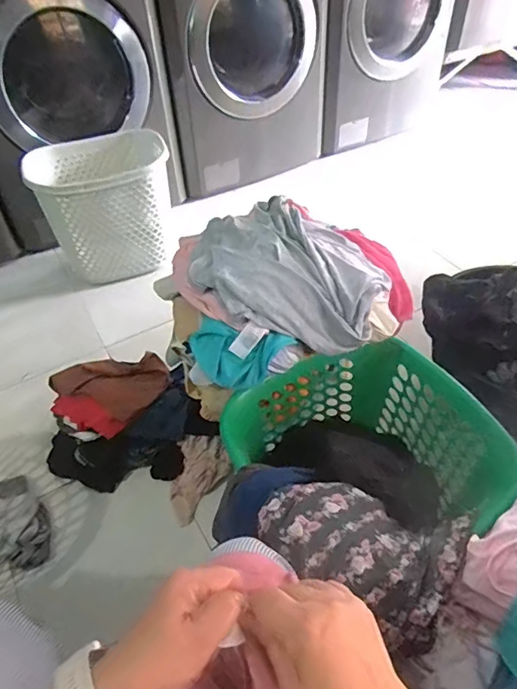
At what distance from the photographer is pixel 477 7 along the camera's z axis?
213.5cm

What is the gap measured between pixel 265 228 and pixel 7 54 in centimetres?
121.3

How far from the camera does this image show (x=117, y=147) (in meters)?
1.691

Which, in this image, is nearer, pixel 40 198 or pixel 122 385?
pixel 122 385

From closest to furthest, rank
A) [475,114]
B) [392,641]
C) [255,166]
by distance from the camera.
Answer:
[392,641], [255,166], [475,114]

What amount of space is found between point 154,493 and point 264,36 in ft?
5.554

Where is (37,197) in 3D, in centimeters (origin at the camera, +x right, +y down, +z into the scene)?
(-70.1, -46.7, 156.5)

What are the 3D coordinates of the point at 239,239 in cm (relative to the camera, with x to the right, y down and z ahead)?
(-3.3, -18.0, 84.7)

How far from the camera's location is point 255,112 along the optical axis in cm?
191.1

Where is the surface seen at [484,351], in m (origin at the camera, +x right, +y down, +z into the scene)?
(0.498, 0.016, 1.085)

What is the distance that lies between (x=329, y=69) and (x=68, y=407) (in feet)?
5.481

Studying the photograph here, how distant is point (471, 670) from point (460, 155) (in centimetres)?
216.8

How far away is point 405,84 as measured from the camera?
2195mm

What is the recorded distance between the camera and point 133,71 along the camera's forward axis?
1.652 metres

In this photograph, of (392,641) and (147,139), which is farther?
(147,139)

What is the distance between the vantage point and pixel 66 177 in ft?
5.482

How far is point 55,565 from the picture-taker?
1083mm

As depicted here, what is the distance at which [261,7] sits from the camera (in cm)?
186.2

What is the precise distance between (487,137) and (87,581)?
7.739 feet

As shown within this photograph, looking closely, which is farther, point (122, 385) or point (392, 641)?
point (122, 385)

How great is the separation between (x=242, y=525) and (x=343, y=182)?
1789 mm

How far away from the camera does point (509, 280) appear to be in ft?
3.704

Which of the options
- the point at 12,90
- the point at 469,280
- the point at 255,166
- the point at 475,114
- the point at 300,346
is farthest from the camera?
the point at 475,114
